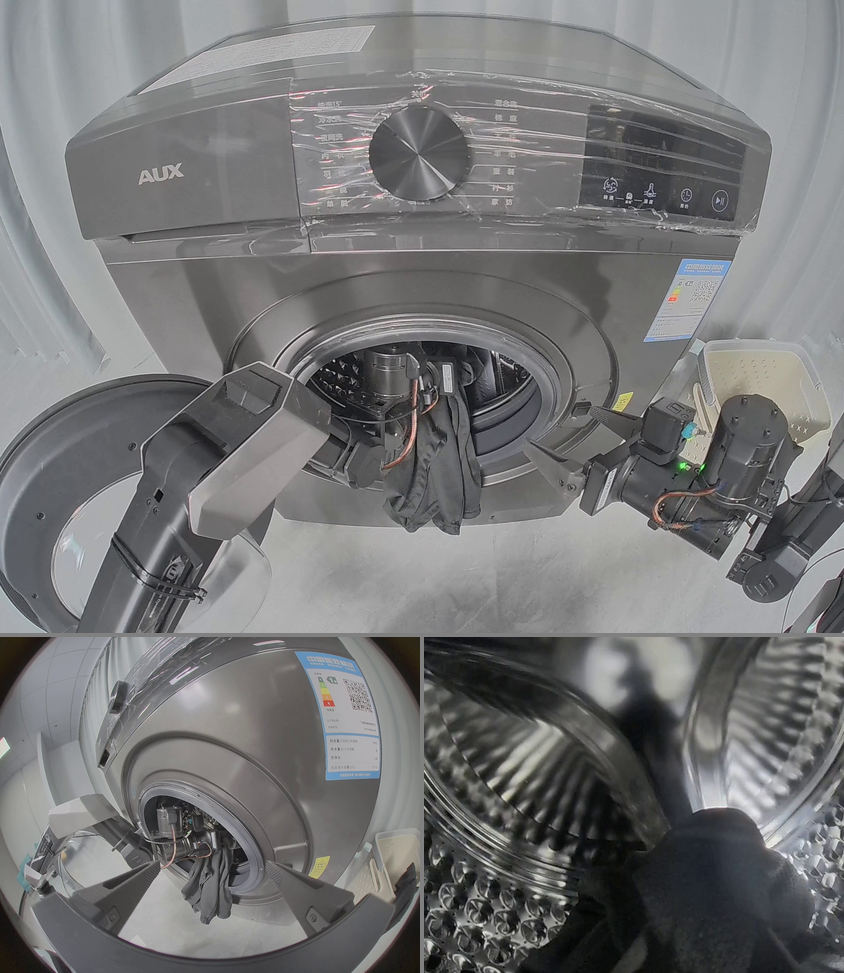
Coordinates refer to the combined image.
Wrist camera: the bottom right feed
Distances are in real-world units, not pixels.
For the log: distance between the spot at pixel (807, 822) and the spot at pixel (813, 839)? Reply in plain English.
~2.2 cm

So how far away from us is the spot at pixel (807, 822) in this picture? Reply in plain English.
Close to 24.0 cm.

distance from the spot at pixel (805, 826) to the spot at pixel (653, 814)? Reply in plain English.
About 16.7 cm, straight-line.

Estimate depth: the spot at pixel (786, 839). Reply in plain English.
Roughly 25.9 cm from the viewpoint.

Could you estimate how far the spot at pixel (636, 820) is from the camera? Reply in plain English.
24.4 cm.

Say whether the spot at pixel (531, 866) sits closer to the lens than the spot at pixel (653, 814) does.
nope

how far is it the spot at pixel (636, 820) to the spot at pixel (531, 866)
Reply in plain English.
It's about 13.1 cm.

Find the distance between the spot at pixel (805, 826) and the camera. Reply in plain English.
Somewhere near 24.2 cm.

